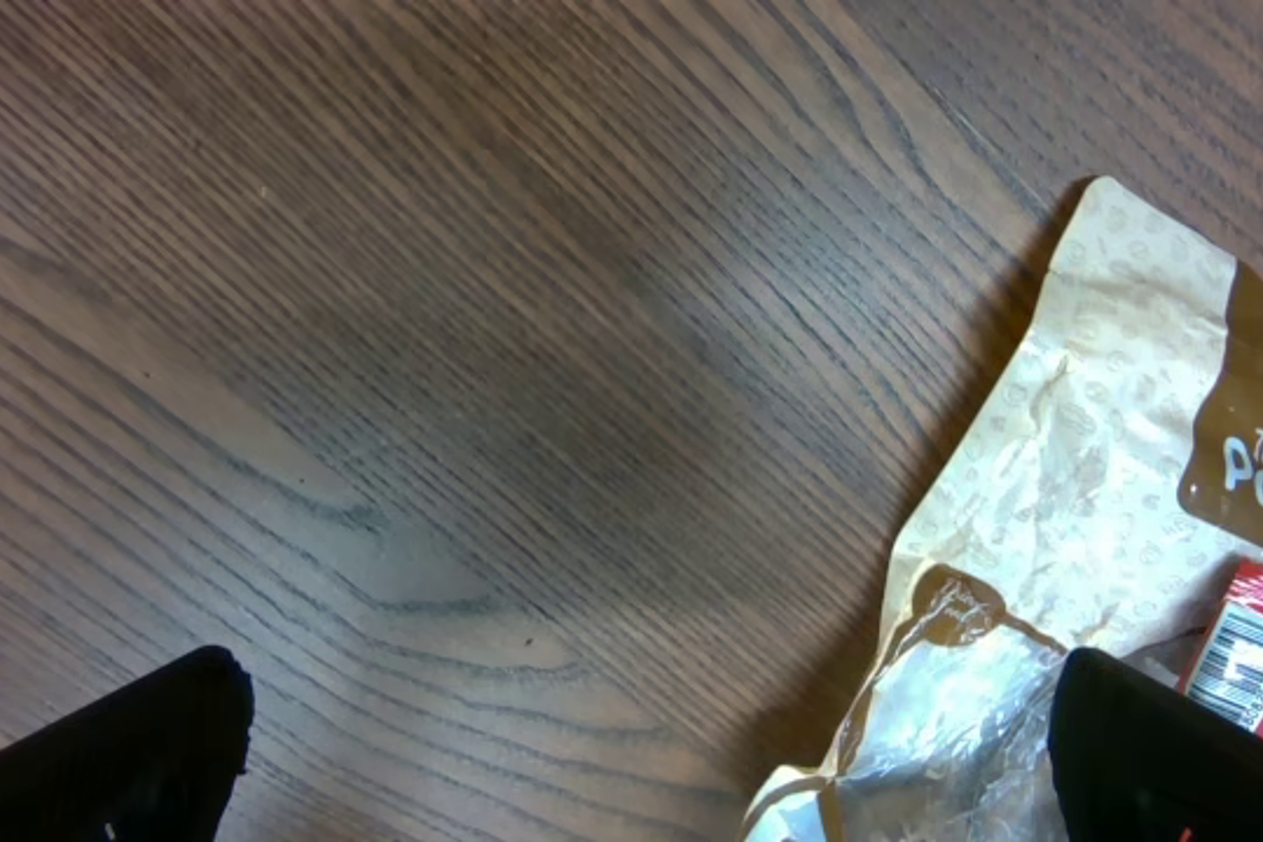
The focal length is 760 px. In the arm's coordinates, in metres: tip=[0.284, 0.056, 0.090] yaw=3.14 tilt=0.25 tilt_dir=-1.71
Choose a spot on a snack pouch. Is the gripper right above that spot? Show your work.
Snack pouch: at (1168, 454)
Going straight down, the gripper lands at: (619, 475)
Offset right in the picture: about 0.122 m
Offset up in the picture: about 0.013 m
Picture right, in the arm's axes = (cos(yaw), sin(yaw)) = (cos(3.14), sin(3.14)) = (-1.000, 0.002)
Picture up, in the arm's axes = (-sin(yaw), cos(yaw)) = (-0.002, -1.000)
Move = offset right * picture right + offset up * picture up = 0.122 * (-1.000, 0.002) + 0.013 * (-0.002, -1.000) = (-0.122, -0.013) m
New position = tip + move = (0.284, 0.056) + (-0.122, -0.013) = (0.162, 0.043) m
Distance to move = sqrt((-0.122)^2 + (-0.013)^2) = 0.123 m
Lined up (within 0.02 m)? 0.123 >= 0.02, so no
